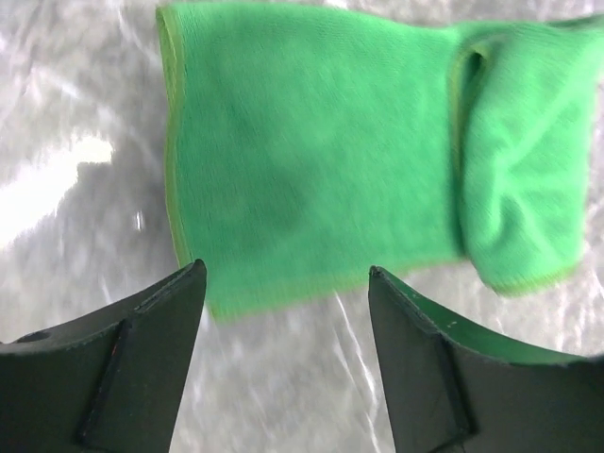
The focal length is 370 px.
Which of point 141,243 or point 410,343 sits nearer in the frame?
point 410,343

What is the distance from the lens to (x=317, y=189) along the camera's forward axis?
197 millimetres

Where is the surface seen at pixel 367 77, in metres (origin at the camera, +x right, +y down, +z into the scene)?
(0.035, -0.079, 0.193)

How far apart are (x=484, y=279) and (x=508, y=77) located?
12.6cm

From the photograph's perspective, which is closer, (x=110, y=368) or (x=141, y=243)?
(x=110, y=368)

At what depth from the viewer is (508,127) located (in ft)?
0.70

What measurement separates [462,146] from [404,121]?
1.73 inches

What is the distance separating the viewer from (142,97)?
0.16 metres

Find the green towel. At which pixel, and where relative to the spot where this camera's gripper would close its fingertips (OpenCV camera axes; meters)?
[321,160], offset (0.017, -0.053, 0.045)

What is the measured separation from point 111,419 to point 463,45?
23.9 centimetres

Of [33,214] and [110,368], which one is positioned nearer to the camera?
[110,368]

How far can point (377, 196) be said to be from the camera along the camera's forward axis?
8.43 inches

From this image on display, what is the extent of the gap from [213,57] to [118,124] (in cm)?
5.1

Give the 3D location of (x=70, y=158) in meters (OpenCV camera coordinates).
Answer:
(-0.099, -0.031, 0.158)

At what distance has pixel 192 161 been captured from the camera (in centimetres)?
17.0

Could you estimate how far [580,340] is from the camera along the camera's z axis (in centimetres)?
35.1

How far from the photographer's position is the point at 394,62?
0.20 metres

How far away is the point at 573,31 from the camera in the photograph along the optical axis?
205mm
